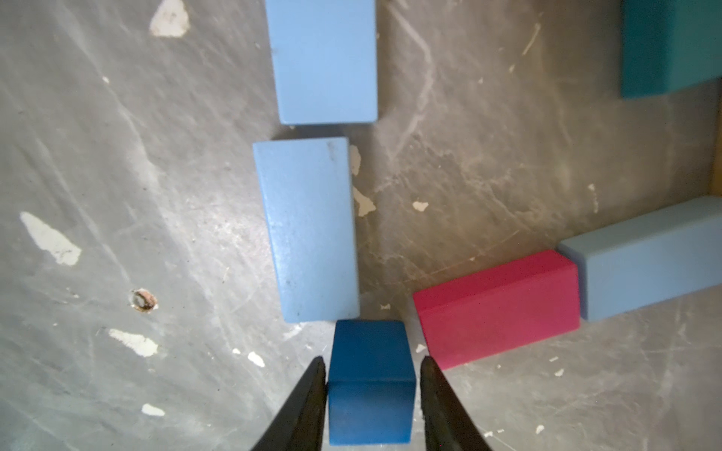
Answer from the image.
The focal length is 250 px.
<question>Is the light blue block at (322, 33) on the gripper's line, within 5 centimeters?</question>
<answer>No</answer>
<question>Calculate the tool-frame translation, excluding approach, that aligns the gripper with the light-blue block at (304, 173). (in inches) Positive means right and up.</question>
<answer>(-0.7, 2.6)</answer>
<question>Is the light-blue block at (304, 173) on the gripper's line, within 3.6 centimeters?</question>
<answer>No</answer>
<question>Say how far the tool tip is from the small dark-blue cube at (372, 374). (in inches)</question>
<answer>0.5</answer>
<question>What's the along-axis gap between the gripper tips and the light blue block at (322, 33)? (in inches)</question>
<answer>0.8</answer>
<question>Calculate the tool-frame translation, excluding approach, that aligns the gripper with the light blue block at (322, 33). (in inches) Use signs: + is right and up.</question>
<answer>(-0.5, 4.0)</answer>
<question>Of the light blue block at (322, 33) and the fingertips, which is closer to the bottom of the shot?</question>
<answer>The fingertips</answer>
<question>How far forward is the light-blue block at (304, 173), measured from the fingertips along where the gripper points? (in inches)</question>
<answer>0.5</answer>
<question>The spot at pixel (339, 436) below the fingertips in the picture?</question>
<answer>Yes</answer>
